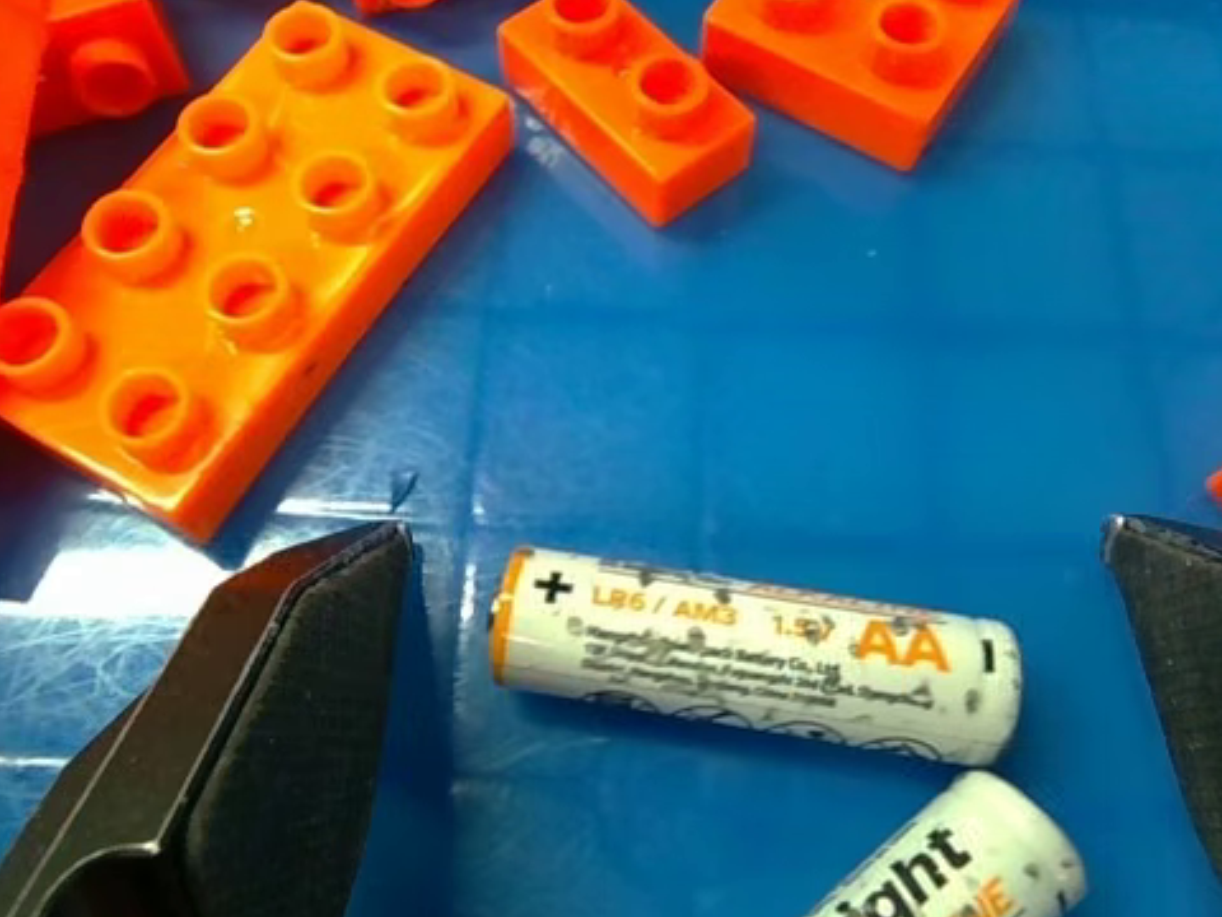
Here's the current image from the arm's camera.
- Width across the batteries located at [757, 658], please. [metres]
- 0.013 m
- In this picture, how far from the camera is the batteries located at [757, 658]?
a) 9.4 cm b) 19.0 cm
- a
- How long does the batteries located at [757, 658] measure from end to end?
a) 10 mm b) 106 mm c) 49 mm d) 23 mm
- c
